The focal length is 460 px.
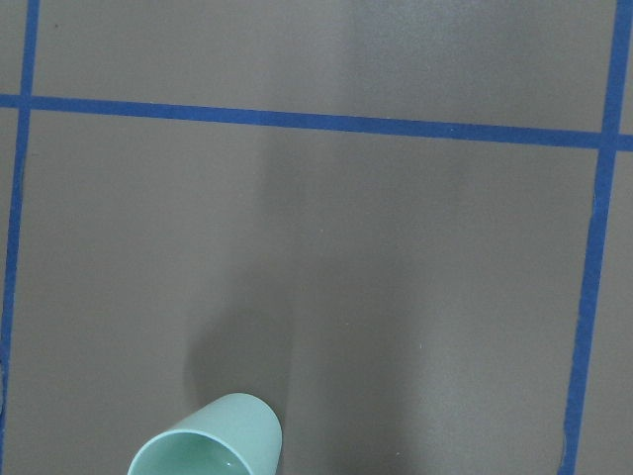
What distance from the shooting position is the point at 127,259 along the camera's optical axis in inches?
12.94

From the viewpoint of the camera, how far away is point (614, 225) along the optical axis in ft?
0.90

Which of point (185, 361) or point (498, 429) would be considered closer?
point (498, 429)

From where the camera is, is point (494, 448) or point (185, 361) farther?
point (185, 361)

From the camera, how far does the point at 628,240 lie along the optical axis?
0.901 ft

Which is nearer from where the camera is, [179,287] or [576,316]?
[576,316]

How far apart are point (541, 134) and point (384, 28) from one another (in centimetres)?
12.0

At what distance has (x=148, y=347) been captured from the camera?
0.33m

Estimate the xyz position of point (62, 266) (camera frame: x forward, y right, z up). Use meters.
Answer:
(0.337, -0.188, -0.023)

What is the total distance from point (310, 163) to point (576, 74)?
0.564 feet

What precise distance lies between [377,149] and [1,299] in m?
0.30

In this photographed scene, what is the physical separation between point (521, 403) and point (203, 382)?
212mm

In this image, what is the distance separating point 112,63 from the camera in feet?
1.07

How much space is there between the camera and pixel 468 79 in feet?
0.94

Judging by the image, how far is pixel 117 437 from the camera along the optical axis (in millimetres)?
334

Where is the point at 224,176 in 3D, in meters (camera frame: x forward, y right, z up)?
(0.315, -0.064, 0.041)

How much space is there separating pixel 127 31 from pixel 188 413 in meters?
0.28

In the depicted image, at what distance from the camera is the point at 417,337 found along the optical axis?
0.973ft

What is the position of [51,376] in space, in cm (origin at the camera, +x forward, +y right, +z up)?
(34.1, -19.9, -10.6)

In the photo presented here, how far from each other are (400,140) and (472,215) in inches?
2.62

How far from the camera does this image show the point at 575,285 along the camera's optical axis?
0.919 feet
